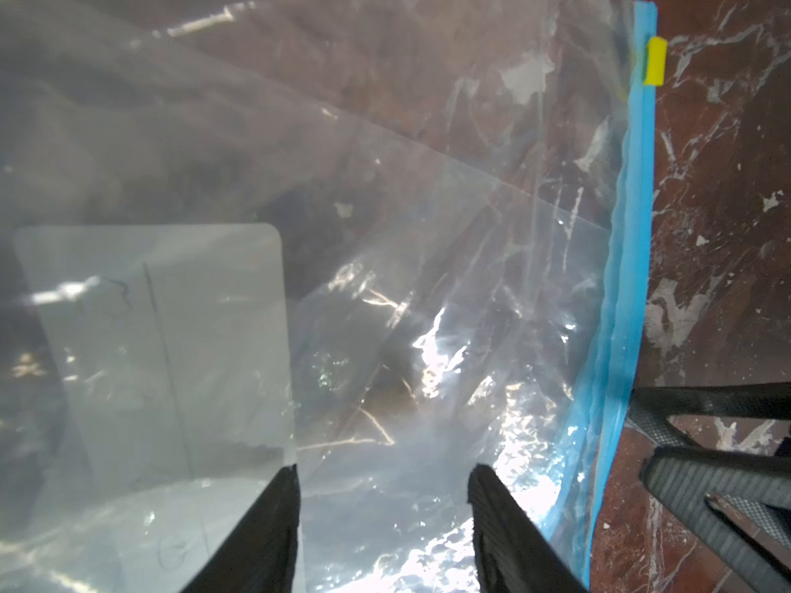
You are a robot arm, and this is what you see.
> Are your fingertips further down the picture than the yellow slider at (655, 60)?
yes
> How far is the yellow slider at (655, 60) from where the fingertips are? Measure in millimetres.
165
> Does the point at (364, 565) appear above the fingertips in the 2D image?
no
